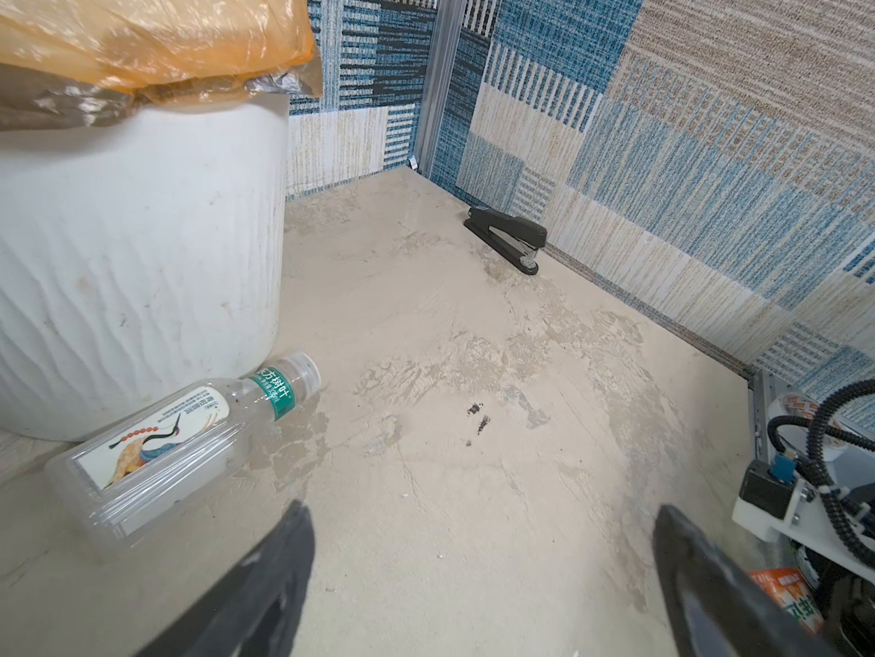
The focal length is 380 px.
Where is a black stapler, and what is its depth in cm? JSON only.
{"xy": [513, 237], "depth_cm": 62.3}
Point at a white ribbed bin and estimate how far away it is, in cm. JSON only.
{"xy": [122, 227], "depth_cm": 19.3}
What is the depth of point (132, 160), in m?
0.179
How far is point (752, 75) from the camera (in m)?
0.490
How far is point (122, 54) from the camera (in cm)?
14.4
